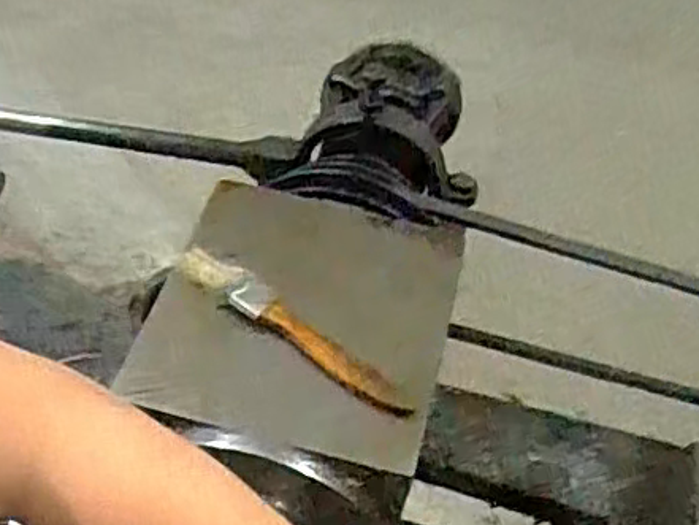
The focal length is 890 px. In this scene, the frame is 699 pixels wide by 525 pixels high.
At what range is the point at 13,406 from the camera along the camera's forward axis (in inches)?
11.16

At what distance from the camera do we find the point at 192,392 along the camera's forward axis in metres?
0.445

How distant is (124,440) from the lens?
0.308 meters

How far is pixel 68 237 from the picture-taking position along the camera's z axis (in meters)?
1.893

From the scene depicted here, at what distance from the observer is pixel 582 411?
2.546ft

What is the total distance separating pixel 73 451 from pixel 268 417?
0.487 ft

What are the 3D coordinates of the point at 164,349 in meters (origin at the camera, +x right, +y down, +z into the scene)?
(-0.098, 0.046, 0.461)

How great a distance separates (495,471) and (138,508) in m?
0.382

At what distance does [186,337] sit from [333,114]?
25.4 cm

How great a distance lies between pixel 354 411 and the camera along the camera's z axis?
432 mm

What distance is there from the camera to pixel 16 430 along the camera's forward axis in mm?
281

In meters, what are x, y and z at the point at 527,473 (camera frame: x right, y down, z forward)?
(0.127, 0.152, 0.629)

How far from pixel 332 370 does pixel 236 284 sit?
0.070 metres

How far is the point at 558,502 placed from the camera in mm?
619

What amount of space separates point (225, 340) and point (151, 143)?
28.1cm

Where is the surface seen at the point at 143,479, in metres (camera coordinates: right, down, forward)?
(-0.073, 0.077, 0.307)

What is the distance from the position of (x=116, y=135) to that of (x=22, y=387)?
444 millimetres

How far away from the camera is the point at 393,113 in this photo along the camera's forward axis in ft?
2.176
